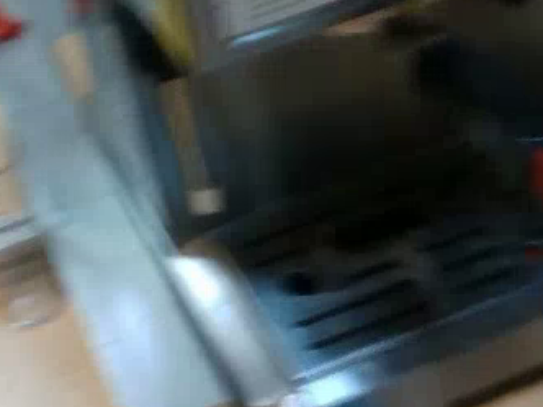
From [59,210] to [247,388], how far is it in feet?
0.586

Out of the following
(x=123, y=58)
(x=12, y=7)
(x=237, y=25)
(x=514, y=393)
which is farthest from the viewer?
(x=12, y=7)

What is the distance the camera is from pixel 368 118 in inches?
21.20

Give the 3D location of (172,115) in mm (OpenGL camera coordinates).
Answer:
(-48, 43, -476)

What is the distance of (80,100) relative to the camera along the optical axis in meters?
0.667

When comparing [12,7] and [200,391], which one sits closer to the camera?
[200,391]

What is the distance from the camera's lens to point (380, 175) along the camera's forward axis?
0.556 meters

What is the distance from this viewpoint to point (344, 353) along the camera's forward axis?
462 mm

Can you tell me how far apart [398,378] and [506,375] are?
6.1 centimetres

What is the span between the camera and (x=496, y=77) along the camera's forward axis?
1.219 ft

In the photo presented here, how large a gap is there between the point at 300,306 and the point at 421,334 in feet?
0.193

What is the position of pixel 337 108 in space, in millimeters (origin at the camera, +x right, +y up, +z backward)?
(35, 50, -526)

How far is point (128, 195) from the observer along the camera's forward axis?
575 millimetres

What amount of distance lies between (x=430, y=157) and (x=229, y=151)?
0.400 ft

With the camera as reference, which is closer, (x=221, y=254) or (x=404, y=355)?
(x=404, y=355)

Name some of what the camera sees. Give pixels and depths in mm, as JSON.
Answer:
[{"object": "drip tray", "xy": [388, 273], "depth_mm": 498}]

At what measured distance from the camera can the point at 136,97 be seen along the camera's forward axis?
47.2 cm

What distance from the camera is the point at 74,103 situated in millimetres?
653
